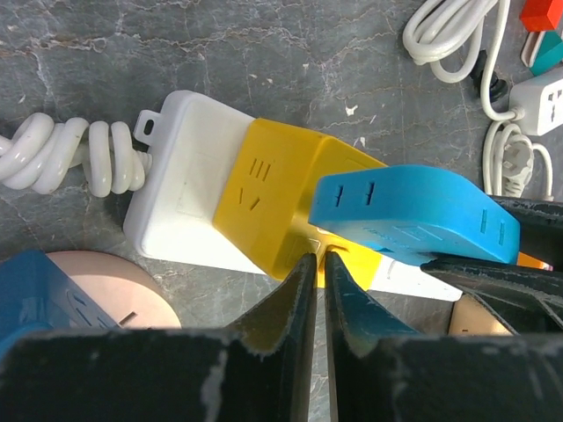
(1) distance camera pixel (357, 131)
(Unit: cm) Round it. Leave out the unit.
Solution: 26
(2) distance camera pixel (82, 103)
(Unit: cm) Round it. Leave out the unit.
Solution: 18
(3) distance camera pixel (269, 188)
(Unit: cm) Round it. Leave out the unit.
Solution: 16
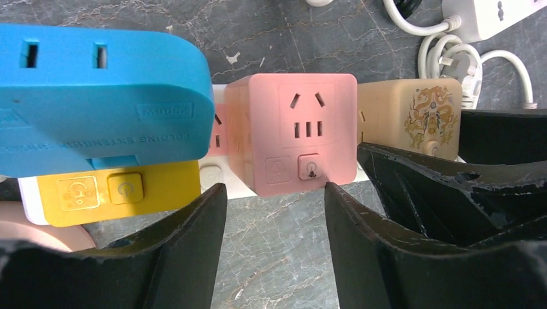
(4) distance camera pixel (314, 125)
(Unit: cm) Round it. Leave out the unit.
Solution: 14
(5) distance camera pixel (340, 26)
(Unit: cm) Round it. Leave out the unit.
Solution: 23
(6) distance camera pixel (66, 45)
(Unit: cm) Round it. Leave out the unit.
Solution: 6
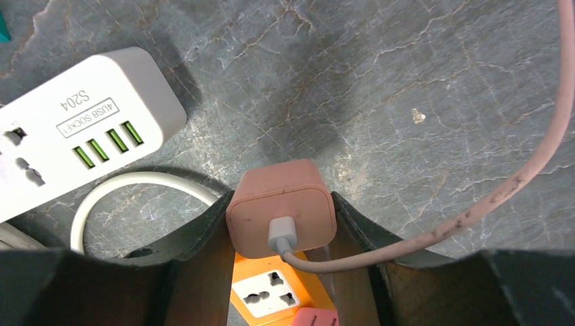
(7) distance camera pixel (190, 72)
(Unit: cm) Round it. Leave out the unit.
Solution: 16
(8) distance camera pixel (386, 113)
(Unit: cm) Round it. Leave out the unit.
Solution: 16
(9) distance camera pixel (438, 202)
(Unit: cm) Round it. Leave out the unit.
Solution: 18
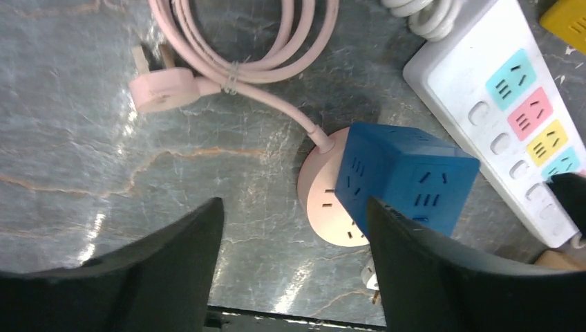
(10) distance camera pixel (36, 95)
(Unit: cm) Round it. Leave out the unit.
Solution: 18
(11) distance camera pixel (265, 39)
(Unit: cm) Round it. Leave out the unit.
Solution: 19
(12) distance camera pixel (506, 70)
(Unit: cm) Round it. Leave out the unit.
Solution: 21
